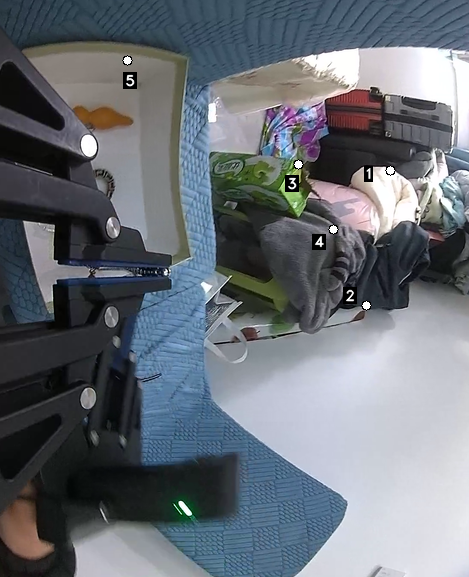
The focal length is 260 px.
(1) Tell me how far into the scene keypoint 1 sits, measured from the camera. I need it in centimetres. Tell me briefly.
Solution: The range from the camera to keypoint 1 is 97.6 cm.
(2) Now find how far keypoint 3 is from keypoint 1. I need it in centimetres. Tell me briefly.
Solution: As the crow flies, keypoint 1 to keypoint 3 is 63.6 cm.
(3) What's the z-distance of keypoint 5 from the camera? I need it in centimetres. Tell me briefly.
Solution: The camera is separated from keypoint 5 by 17.6 cm.
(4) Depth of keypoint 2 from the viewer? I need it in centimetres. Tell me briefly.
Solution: In camera coordinates, keypoint 2 has a depth of 89.3 cm.
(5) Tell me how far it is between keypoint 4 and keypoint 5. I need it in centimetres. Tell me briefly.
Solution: Measured in 3D, the distance from keypoint 4 to keypoint 5 is 72.7 cm.
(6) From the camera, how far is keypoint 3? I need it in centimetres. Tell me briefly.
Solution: From the lens, keypoint 3 is about 69.6 cm away.
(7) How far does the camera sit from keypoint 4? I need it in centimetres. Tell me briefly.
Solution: The distance from the camera to keypoint 4 is 76.7 cm.
